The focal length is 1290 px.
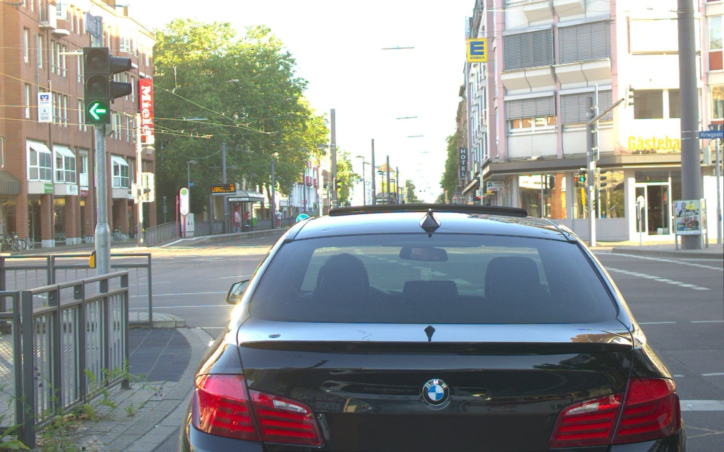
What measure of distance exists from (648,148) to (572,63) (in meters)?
5.28

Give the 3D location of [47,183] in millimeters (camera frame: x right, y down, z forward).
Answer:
(-18449, -2253, 76453)

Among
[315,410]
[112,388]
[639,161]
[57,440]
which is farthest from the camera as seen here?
[639,161]

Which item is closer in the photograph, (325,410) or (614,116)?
(325,410)

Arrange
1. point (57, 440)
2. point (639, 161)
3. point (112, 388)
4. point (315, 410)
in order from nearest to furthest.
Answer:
point (315, 410) < point (57, 440) < point (112, 388) < point (639, 161)

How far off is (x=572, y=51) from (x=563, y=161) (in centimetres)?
495

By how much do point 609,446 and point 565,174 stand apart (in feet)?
212

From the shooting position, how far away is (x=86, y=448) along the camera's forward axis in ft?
25.6

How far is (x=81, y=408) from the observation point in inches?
331

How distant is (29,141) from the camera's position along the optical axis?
75304 millimetres

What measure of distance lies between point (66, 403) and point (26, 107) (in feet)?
231

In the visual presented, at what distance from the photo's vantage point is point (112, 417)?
889 cm

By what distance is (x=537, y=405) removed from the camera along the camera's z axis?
3884 mm

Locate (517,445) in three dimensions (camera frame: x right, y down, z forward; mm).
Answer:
(475, 671, 3893)

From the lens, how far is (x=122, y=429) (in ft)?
28.0

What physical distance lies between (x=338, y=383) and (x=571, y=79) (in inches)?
2193

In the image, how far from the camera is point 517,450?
12.6ft

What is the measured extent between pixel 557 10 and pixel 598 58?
3.14 metres

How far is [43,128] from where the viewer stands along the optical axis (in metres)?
76.9

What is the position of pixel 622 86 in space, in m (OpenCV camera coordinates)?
(11.42, -5.82, 56.15)

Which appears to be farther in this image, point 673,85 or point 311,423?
point 673,85

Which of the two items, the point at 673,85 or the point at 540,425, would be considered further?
the point at 673,85

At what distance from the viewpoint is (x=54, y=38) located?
7992 cm
